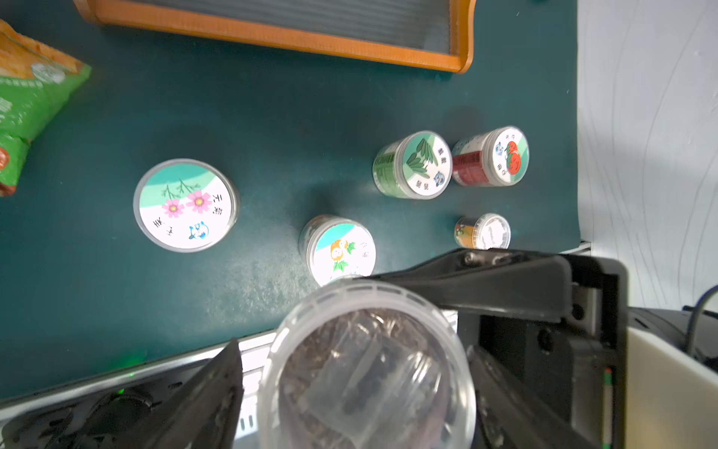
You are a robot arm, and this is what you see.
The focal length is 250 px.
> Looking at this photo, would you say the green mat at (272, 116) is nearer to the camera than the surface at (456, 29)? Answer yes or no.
yes
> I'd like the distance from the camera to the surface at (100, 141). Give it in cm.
The surface at (100, 141) sits about 27.9 centimetres away.
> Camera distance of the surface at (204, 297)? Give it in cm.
The surface at (204, 297) sits about 32.7 centimetres away.
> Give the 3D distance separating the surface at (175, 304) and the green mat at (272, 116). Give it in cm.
About 25.7 centimetres apart.
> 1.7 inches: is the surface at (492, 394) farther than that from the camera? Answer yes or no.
yes
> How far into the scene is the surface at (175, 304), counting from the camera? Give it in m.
0.316 metres from the camera.
